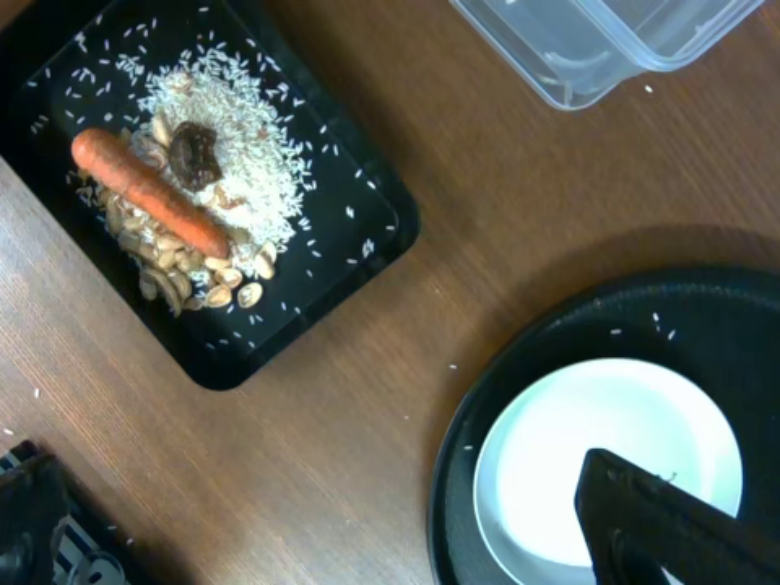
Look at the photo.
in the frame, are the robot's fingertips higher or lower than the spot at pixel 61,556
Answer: Higher
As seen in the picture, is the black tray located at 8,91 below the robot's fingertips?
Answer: No
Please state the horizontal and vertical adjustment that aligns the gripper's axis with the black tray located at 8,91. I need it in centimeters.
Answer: 22.1cm to the left and 3.8cm up
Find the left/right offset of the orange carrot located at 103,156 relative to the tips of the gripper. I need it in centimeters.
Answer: 14.4cm to the left
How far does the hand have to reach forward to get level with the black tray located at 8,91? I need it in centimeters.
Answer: 31.7cm
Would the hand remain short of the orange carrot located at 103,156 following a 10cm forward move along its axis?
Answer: Yes
